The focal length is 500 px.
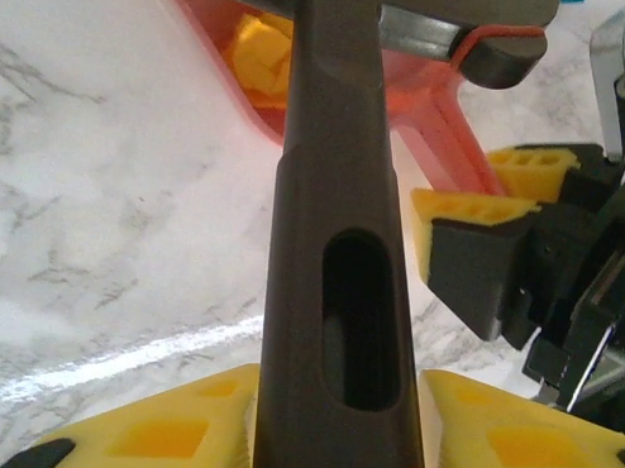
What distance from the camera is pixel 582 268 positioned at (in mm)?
153

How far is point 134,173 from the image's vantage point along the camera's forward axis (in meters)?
0.185

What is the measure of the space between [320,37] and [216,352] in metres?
0.148

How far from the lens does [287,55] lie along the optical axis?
7.34 inches

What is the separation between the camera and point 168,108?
7.35 inches

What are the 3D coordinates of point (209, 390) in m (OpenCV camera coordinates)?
(-0.017, 0.026, 0.083)

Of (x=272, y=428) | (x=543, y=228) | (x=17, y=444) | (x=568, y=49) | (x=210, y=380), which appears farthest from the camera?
(x=568, y=49)

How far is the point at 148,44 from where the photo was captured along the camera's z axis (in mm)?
179

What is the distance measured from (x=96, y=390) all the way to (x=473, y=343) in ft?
0.670

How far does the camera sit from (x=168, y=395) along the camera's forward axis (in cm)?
8.2

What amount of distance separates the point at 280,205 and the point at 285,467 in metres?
0.042

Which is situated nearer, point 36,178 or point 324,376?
point 324,376

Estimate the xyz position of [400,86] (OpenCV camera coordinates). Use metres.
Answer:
(0.035, -0.059, 0.196)

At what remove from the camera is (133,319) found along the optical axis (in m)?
0.193

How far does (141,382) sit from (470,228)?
140mm

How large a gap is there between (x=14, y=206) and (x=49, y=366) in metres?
0.058

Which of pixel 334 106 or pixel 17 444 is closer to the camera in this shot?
pixel 334 106

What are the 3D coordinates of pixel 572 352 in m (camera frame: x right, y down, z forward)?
(0.081, 0.037, 0.148)

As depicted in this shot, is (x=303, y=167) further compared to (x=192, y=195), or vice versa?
(x=192, y=195)

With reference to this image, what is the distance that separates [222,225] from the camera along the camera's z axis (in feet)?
0.669

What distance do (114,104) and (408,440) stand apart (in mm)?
156

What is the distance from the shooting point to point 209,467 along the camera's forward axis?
6.3 centimetres

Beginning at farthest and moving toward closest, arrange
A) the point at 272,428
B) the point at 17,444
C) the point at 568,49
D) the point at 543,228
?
the point at 568,49, the point at 17,444, the point at 543,228, the point at 272,428
